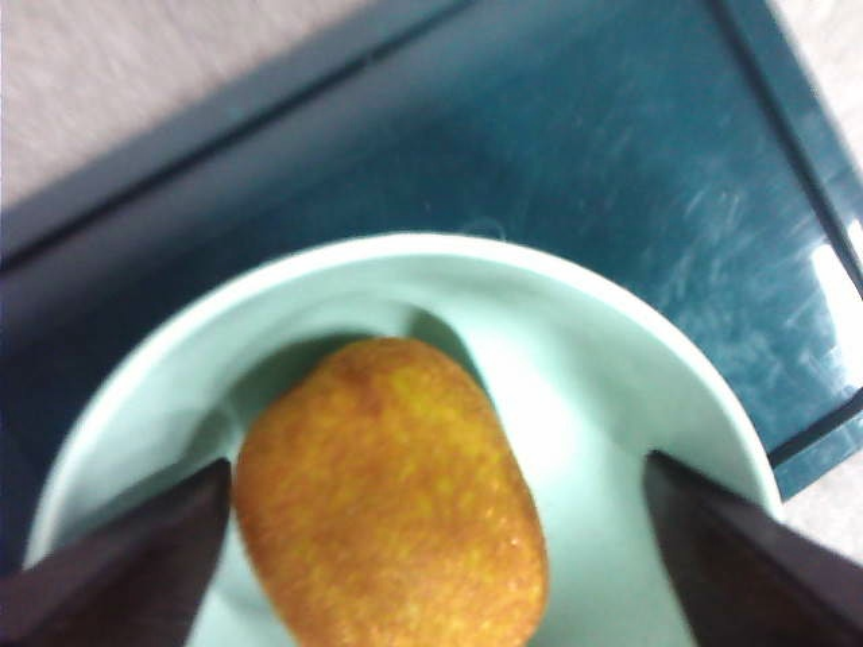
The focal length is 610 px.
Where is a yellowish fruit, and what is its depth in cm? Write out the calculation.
Location: (393, 492)
Opposite edges: (233, 491), (529, 491)
Span in the image = 529 − 233 = 296 px
True span ≈ 5.8 cm
Depth = focal length × true span ÷ span in the image = 610 × 5.8 ÷ 296 = 12.0 cm
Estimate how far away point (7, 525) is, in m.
0.151
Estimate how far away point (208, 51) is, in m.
0.156
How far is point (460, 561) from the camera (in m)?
0.112
